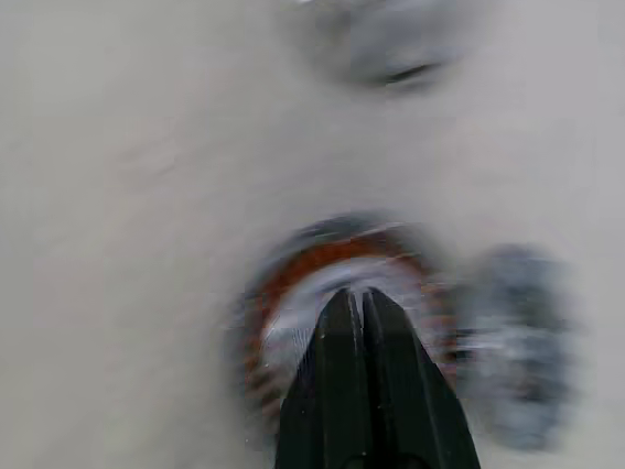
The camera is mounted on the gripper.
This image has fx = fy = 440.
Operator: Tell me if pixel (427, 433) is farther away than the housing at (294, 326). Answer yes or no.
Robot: No
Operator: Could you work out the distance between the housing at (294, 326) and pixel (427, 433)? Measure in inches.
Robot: 3.3 inches
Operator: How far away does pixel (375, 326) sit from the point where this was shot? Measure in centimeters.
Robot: Approximately 8.0 centimeters.
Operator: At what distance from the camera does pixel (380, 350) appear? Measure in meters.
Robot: Around 0.074 meters.
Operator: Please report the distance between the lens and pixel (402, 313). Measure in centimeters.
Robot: Around 8.7 centimeters.
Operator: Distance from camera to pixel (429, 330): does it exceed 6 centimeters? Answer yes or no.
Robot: Yes
